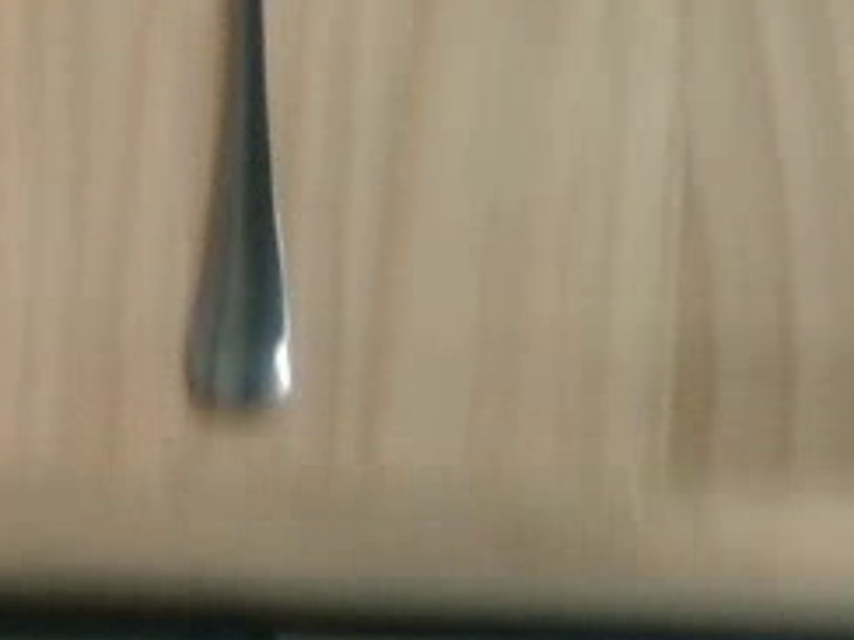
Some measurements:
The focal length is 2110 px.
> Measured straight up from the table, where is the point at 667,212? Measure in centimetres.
0.0
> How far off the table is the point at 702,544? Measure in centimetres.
7.3
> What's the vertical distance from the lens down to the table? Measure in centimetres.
42.9
